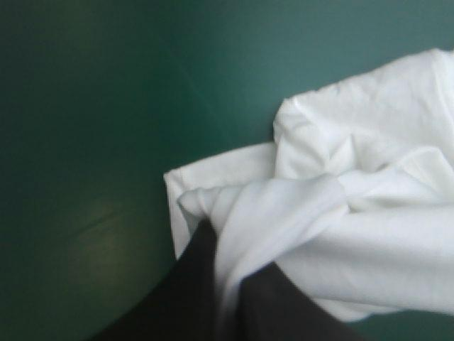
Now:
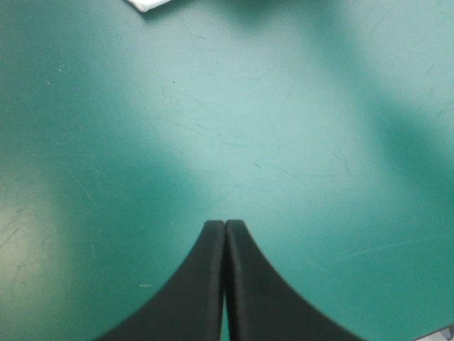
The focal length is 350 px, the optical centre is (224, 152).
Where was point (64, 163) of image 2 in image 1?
out of view
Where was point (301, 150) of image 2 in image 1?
out of view
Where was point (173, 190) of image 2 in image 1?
out of view
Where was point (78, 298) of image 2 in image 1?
out of view
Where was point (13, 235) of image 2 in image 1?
out of view
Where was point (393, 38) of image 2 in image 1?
out of view
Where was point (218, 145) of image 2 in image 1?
out of view
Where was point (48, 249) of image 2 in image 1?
out of view
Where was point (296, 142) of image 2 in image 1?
out of view
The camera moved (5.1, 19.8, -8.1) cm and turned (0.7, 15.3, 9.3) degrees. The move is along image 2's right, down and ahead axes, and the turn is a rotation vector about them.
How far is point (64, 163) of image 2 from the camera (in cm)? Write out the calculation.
Match in image 1: out of view, so can't triangulate
Depth by eye ≈ 27.7 cm
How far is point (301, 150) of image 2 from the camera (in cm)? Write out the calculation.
Match in image 1: out of view, so can't triangulate
Depth by eye ≈ 30.5 cm
